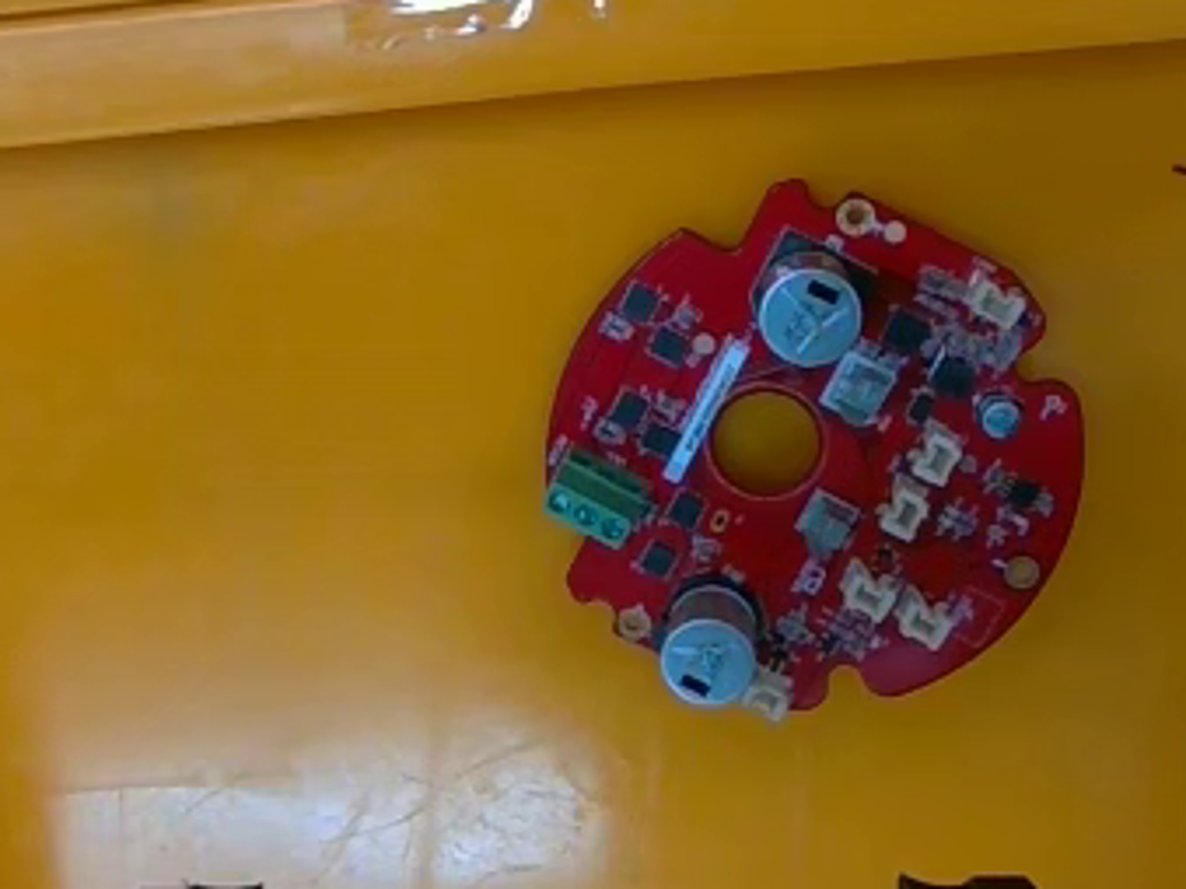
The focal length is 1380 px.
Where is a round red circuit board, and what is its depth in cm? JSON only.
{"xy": [932, 495], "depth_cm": 23.6}
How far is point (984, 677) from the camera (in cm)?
26.3
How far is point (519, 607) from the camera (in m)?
0.258
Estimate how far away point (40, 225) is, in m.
0.236
